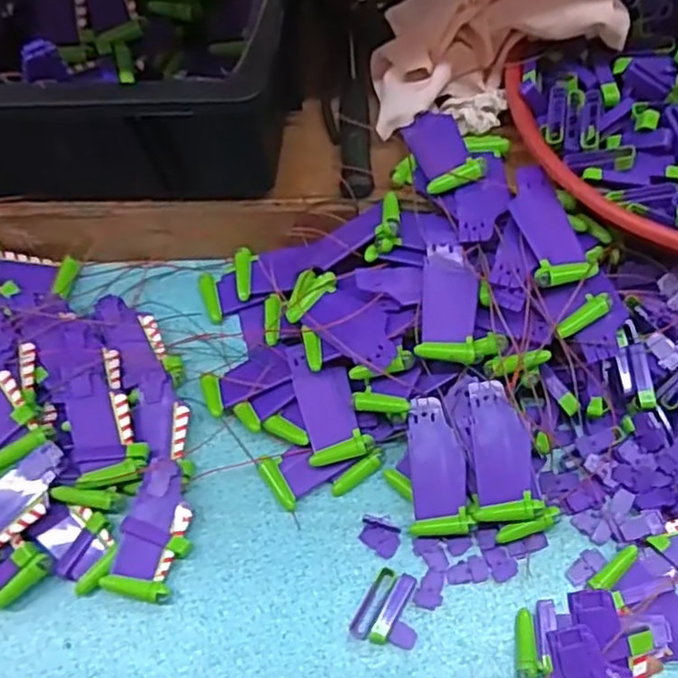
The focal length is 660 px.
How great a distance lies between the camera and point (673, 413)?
412 mm

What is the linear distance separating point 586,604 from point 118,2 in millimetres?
546

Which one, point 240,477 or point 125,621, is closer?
point 125,621

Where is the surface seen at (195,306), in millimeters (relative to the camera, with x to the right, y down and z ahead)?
(-104, -17, 540)

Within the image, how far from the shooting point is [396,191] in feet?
1.627

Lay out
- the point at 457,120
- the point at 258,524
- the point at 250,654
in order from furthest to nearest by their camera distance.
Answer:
1. the point at 457,120
2. the point at 258,524
3. the point at 250,654

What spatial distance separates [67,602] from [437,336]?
11.48 inches

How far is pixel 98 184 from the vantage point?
1.695 ft

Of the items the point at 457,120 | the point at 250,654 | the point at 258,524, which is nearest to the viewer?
the point at 250,654

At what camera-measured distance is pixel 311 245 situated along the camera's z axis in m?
0.517

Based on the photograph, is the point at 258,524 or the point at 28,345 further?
the point at 28,345

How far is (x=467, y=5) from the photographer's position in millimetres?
504

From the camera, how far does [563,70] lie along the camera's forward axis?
0.495m

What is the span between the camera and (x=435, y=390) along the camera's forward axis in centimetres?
43.0

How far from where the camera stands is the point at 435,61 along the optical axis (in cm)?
51.9

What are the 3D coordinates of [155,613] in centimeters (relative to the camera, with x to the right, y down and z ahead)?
(-11.5, 17.7, 41.5)

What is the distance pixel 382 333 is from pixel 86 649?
0.895 ft

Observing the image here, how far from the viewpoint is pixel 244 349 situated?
513mm

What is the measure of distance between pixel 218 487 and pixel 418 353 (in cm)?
16.6

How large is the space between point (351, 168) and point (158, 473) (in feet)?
0.808

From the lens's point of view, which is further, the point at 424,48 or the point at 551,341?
the point at 424,48

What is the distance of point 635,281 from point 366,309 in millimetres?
187

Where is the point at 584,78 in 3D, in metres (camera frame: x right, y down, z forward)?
(0.174, -0.175, 0.485)
